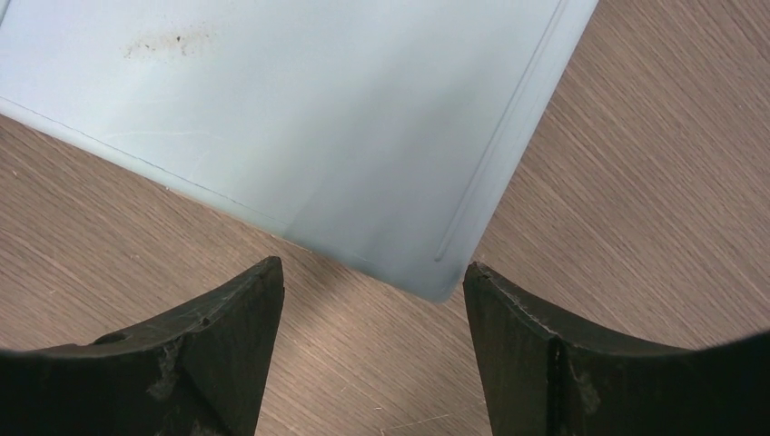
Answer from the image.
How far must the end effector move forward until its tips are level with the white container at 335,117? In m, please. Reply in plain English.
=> The approach depth from the fingertips to the white container at 335,117 is about 0.037 meters.
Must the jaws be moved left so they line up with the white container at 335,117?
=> yes
